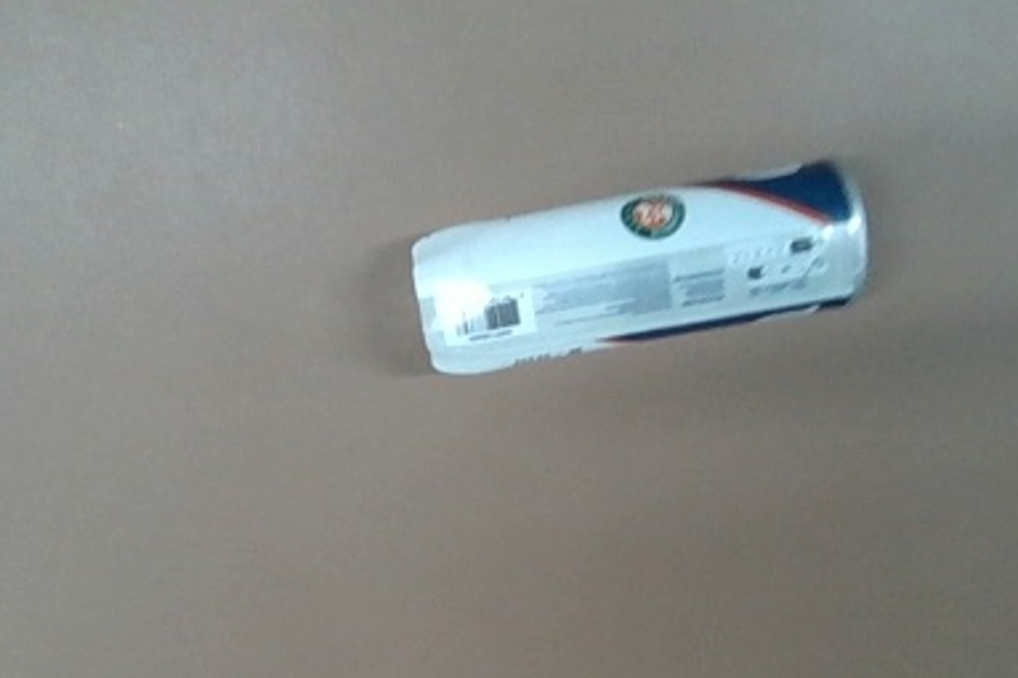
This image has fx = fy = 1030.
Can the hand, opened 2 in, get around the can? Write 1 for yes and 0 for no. 0
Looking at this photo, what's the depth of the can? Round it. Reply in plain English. Estimated at 19 in.
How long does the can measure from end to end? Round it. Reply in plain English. That's around 8 in.
